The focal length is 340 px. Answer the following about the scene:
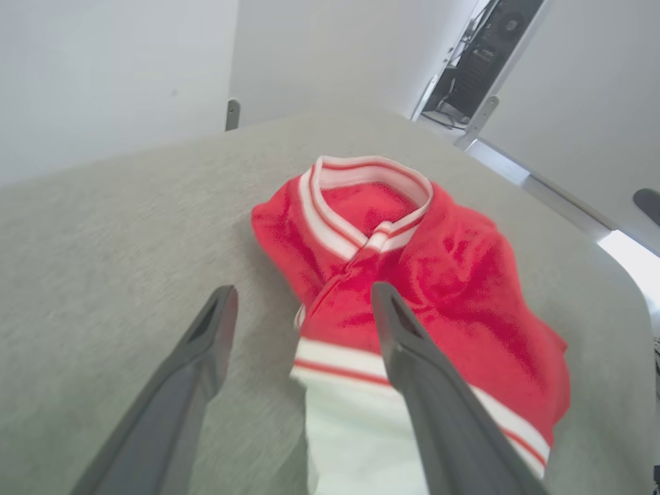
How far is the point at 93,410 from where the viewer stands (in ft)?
0.47

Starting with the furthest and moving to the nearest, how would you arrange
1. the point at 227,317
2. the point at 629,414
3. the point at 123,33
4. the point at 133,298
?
1. the point at 123,33
2. the point at 629,414
3. the point at 133,298
4. the point at 227,317

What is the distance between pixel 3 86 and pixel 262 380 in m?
0.41

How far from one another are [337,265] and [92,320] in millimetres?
139

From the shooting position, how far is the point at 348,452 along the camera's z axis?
163 mm

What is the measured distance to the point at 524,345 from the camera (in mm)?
202

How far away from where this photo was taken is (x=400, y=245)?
214 mm

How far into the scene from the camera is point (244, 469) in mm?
149

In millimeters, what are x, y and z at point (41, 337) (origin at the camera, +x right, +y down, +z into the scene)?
(-146, 46, 157)

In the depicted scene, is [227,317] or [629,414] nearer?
[227,317]

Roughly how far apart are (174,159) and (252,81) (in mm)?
380

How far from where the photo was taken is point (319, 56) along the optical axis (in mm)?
711

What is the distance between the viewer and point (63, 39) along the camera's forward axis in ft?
1.10

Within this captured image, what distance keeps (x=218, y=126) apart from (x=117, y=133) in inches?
6.77

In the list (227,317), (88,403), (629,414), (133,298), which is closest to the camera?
(227,317)

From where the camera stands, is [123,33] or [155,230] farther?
[123,33]

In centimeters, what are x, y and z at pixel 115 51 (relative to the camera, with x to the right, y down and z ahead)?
(-25.3, -23.1, 38.3)

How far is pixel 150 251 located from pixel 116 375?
0.09 m

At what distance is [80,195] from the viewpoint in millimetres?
242

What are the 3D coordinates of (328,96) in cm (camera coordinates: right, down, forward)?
(-0.3, -36.1, 82.0)

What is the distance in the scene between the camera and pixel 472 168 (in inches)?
23.12

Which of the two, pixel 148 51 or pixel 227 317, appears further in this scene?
pixel 148 51

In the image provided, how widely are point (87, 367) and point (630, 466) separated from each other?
1.276ft
